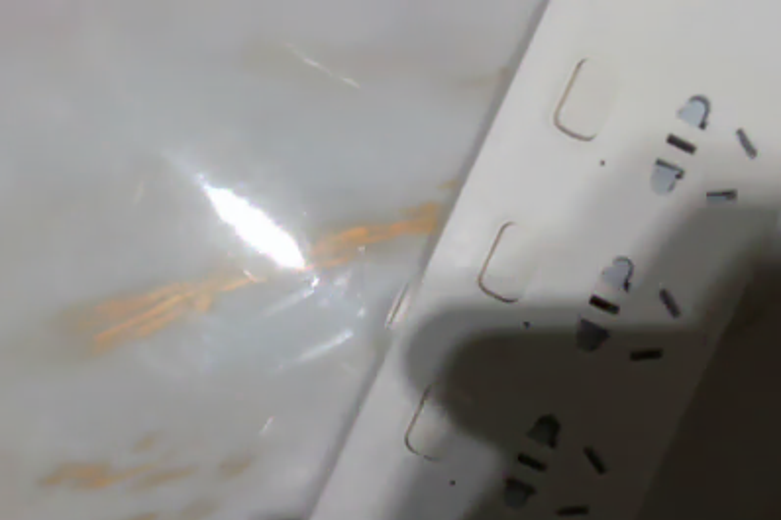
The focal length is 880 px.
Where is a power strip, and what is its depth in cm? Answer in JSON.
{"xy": [560, 320], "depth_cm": 21.3}
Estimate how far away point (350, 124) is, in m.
0.234
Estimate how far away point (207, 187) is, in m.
0.232
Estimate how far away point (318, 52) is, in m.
0.232
